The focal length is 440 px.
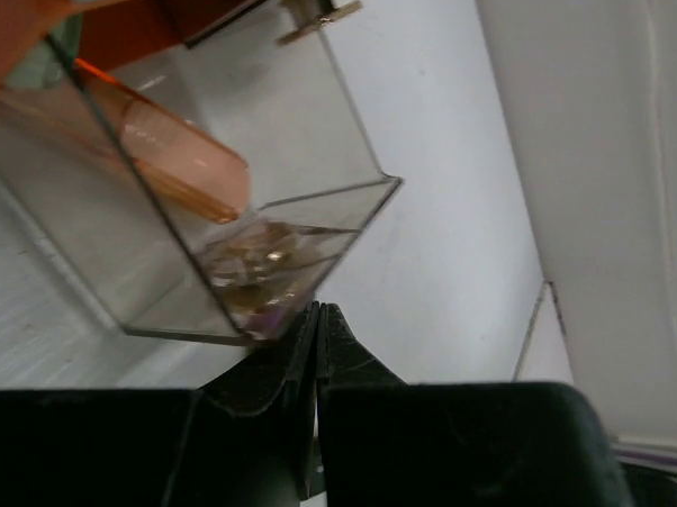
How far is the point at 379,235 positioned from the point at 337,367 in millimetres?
180

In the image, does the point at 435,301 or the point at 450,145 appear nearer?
the point at 435,301

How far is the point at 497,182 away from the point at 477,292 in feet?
0.431

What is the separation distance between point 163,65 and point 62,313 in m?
0.093

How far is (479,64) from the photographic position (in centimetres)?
43.5

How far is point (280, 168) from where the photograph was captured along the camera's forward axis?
0.203 meters

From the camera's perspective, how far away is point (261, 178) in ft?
0.631

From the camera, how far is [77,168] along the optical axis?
133 mm

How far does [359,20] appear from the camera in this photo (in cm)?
26.7

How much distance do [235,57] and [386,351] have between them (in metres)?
0.174

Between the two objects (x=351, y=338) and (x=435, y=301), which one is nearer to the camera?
(x=351, y=338)

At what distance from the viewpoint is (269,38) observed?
0.669 feet

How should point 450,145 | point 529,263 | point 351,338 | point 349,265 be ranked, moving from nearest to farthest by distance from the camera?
point 351,338 < point 349,265 < point 450,145 < point 529,263

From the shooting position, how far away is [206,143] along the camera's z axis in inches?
5.49

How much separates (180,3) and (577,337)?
63.0cm

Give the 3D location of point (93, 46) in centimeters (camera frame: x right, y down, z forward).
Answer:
(-7.6, -6.4, 13.6)

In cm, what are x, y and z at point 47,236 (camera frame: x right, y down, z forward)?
(-8.4, -0.5, 12.5)

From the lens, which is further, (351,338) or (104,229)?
(104,229)

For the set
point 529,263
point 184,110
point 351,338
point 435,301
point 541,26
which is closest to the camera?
point 351,338

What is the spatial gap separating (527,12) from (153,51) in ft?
1.375

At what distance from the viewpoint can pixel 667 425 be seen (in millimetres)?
614

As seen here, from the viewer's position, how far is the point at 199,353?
161 millimetres

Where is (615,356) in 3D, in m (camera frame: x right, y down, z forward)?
(0.378, 0.141, 0.595)
